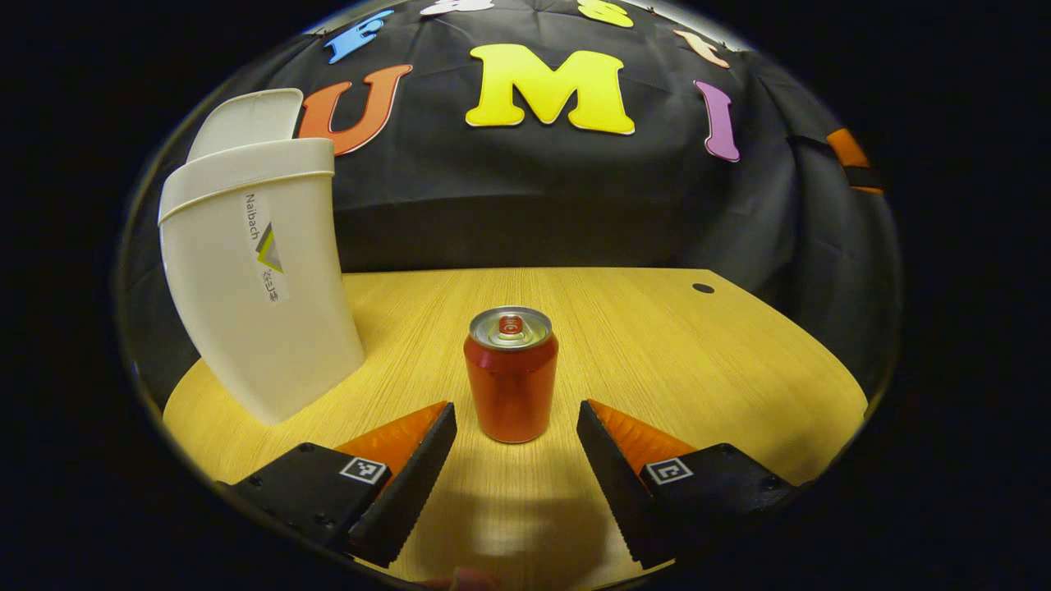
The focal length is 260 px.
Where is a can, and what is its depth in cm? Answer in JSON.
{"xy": [512, 343], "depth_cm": 15.1}
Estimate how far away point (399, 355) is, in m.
0.292
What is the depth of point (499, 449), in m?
0.182
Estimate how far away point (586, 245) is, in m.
0.539
